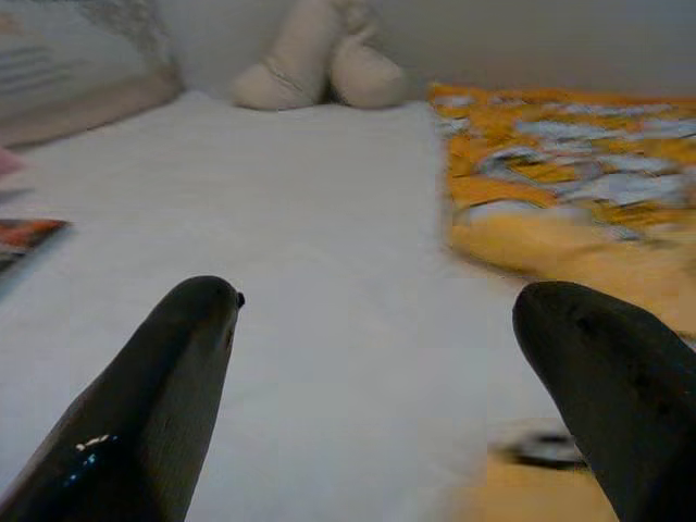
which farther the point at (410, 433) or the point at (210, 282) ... point at (410, 433)
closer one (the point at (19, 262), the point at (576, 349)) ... point at (576, 349)
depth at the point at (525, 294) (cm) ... 10
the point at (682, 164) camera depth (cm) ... 71
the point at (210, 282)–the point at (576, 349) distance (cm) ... 7
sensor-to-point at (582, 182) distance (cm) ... 64
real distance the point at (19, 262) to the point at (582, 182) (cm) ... 71
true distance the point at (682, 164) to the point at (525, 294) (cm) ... 81
